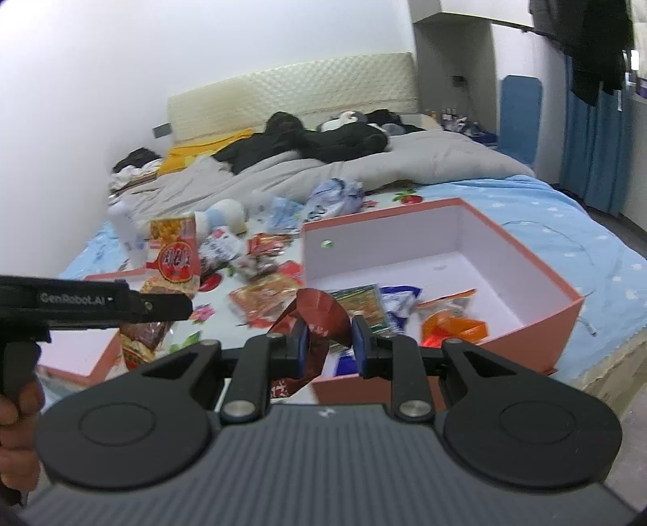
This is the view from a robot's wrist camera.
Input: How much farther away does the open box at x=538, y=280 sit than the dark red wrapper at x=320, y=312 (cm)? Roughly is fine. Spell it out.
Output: Nineteen centimetres.
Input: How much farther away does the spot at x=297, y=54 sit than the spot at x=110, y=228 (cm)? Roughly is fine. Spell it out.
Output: Seventy-one centimetres.
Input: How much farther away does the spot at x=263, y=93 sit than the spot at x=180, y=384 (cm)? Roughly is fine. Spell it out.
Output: One hundred seventy-nine centimetres.
